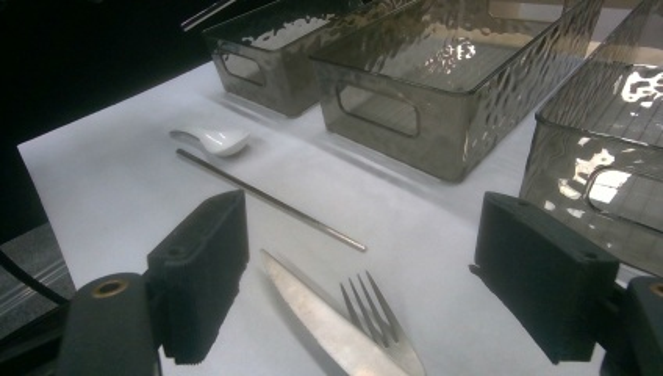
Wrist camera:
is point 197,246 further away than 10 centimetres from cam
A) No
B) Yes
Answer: A) No
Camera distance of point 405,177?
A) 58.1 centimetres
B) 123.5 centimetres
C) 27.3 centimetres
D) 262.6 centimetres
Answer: C) 27.3 centimetres
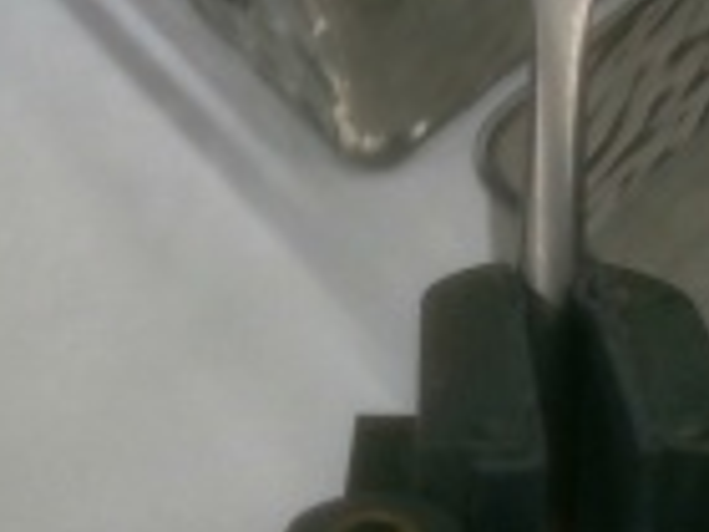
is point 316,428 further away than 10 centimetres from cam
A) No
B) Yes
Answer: B) Yes
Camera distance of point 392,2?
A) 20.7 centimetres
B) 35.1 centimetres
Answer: A) 20.7 centimetres
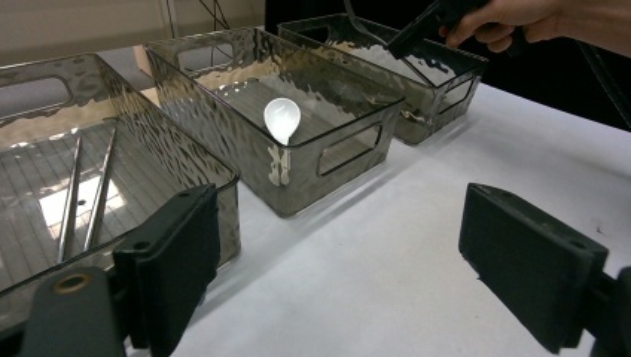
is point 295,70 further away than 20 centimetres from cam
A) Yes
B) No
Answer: A) Yes
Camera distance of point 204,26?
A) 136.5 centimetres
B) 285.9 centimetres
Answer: A) 136.5 centimetres
